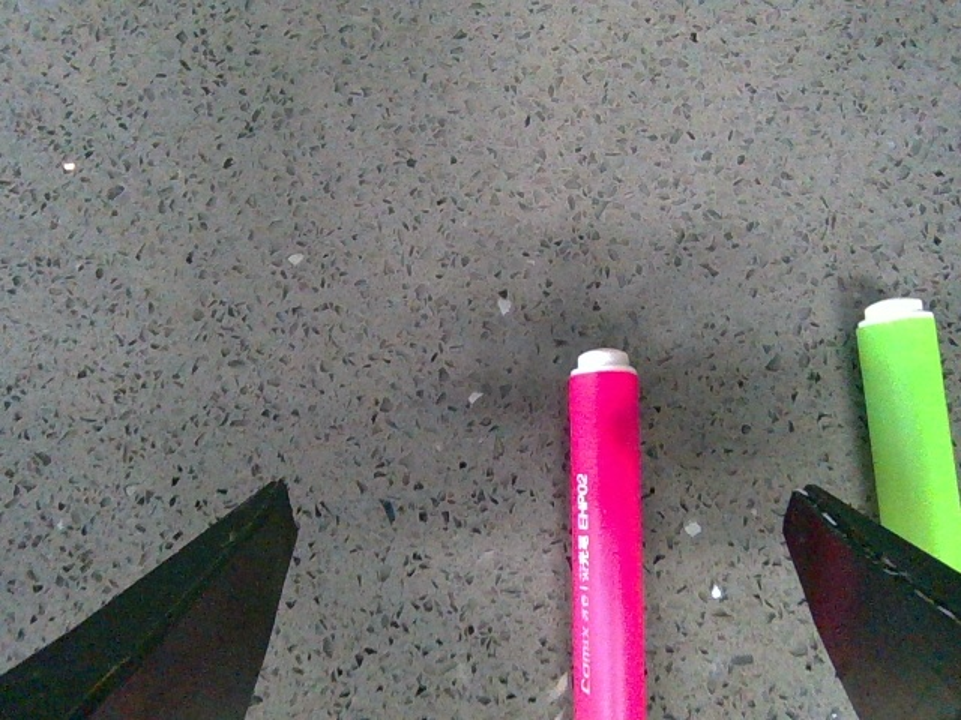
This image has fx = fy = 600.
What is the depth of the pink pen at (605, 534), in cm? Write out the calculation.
True size ≈ 1.5 cm
Opposite edges: (571, 535), (642, 534)
Size in the image = √((642 − 571)² + (535 − 534)²) = 71 px
Depth = focal length × true size / size in the image = 600 × 1.5 / 71 = 12.7 cm
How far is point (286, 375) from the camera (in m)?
0.142
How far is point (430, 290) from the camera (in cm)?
14.5
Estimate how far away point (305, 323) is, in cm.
14.4
